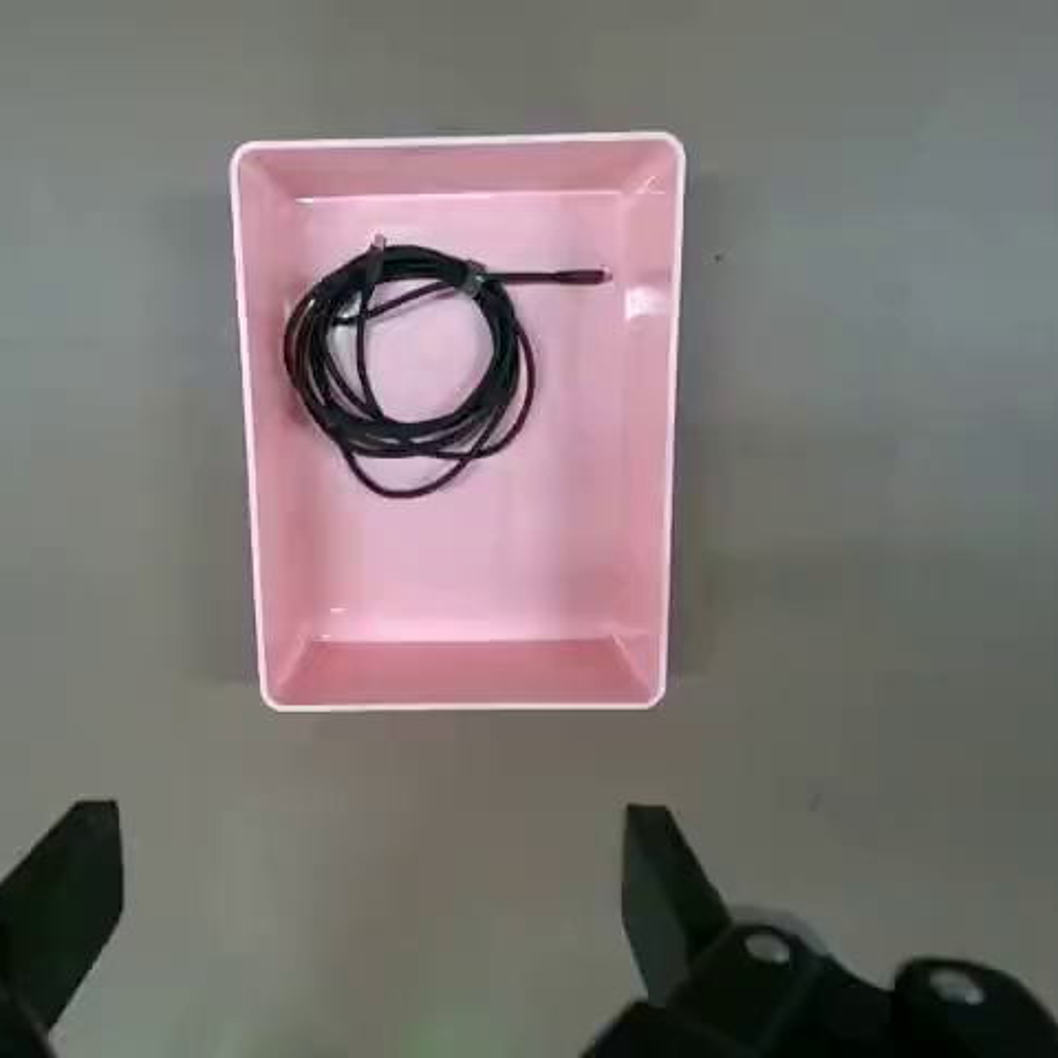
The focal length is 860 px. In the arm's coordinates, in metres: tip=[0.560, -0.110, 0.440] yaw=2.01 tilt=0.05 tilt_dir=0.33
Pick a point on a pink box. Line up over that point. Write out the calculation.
Pink box: at (510, 589)
Spot straight below the gripper: (424, 500)
Error right in the image: about 0.059 m
Error up in the image: about -0.063 m
Image right, in the arm's axes = (cos(yaw), sin(yaw)) = (cos(2.01), sin(2.01)) = (-0.425, 0.905)
Image up, in the arm's axes = (-sin(yaw), cos(yaw)) = (-0.905, -0.425)
Move = error right * image right + error up * image up = 0.059 * (-0.425, 0.905) + (-0.063) * (-0.905, -0.425) = (0.032, 0.080) m
Goal = tip + move = (0.560, -0.110) + (0.032, 0.080) = (0.592, -0.030) m
Length of the move = sqrt(0.032^2 + 0.080^2) = 0.086 m
Already lined up (within 0.02 m)? 0.086 >= 0.02, so no
